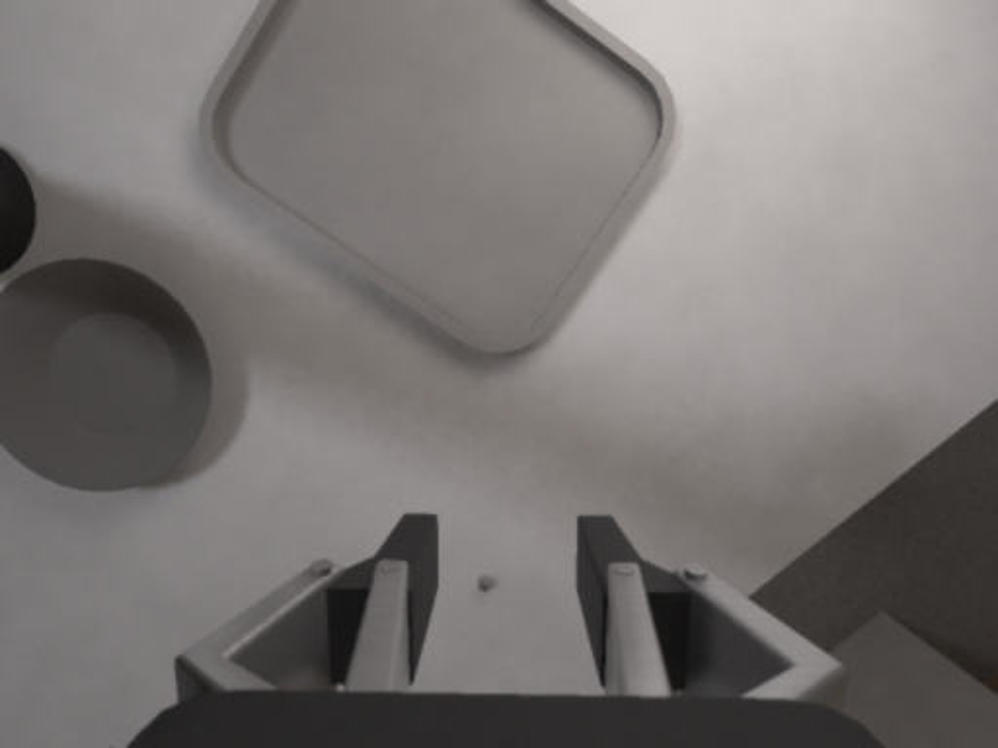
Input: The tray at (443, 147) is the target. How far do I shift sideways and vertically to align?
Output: Left by 4.0 centimeters / up by 16.7 centimeters
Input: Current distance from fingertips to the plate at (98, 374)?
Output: 30.9 centimeters
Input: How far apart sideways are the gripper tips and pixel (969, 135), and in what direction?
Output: Right by 29.1 centimeters
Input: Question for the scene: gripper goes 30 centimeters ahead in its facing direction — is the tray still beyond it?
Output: No
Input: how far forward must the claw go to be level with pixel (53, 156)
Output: 17.4 centimeters
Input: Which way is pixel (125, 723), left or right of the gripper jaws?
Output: Left
